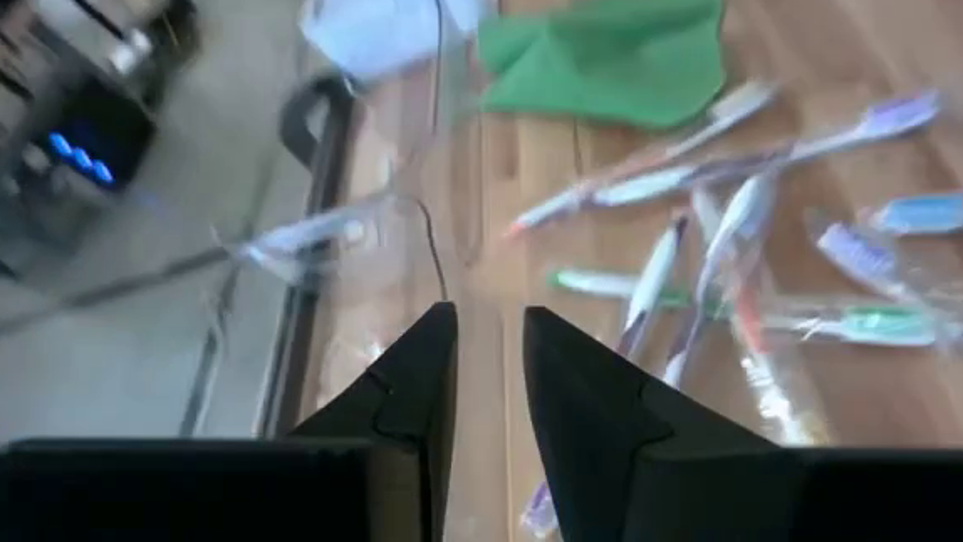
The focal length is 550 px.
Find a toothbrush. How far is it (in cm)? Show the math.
Location: (757, 91)
Opposite edges: (515, 236), (773, 85)
Span in pixels = sqrt((773 - 515)**2 + (236 - 85)**2) = 299 px
True span ~ 19.2 cm
Distance = focal length * true span / span in pixels = 550 * 19.2 / 299 = 35.3 cm
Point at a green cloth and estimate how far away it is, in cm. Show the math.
Location: (614, 57)
Opposite edges: (483, 63), (719, 43)
Span in pixels = sqrt((719 - 483)**2 + (63 - 43)**2) = 237 px
True span ~ 19.2 cm
Distance = focal length * true span / span in pixels = 550 * 19.2 / 237 = 44.6 cm
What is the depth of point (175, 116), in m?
3.55
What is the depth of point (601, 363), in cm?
7.9
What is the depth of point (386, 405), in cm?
6.6
